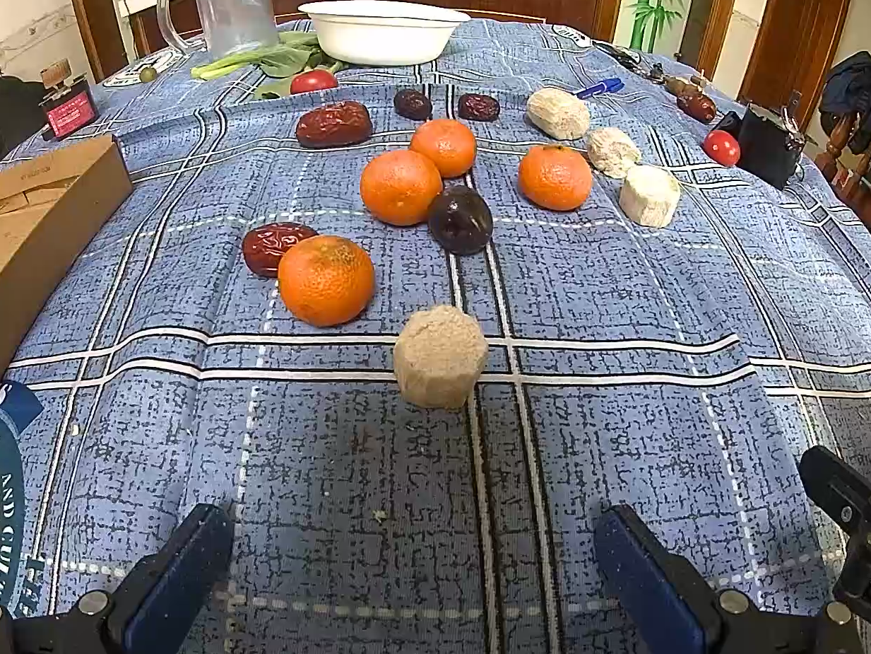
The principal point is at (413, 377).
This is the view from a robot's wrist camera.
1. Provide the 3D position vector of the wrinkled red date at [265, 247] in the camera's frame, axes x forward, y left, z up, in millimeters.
151, 56, 50
